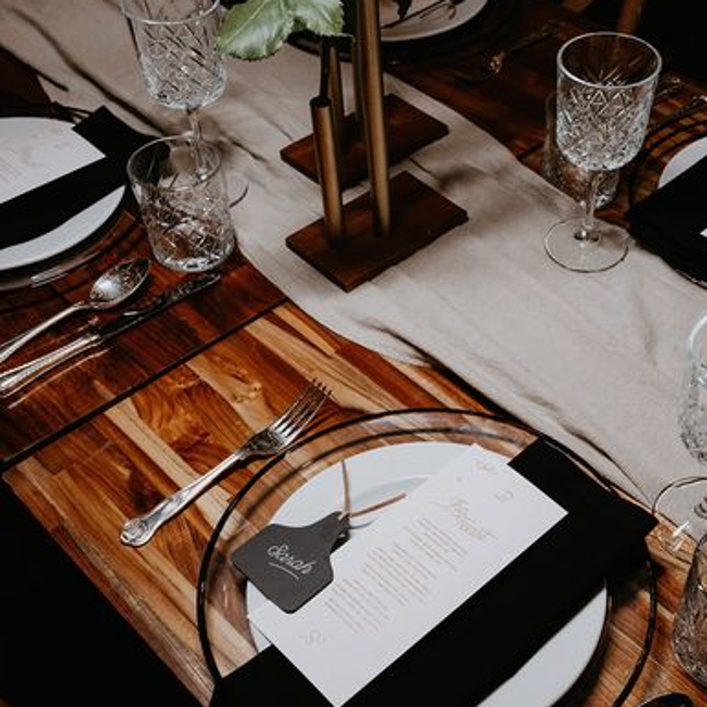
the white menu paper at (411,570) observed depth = 1046 millimetres.
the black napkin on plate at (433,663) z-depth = 996 millimetres.
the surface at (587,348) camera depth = 1228 millimetres.
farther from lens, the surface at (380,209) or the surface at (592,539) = The surface at (380,209).
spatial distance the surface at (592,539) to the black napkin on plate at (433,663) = 148 millimetres.
